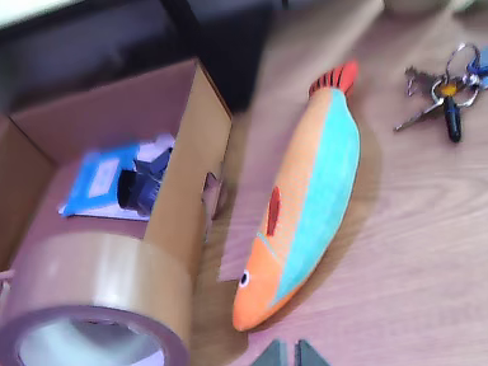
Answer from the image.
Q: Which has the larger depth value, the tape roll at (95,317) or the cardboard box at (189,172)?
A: The cardboard box is the more distant one.
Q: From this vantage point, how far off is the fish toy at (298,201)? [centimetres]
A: 35.3 centimetres from the camera.
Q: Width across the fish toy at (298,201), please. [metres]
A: Roughly 0.049 metres.
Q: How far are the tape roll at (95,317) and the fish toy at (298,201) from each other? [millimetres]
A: Approximately 135 millimetres.
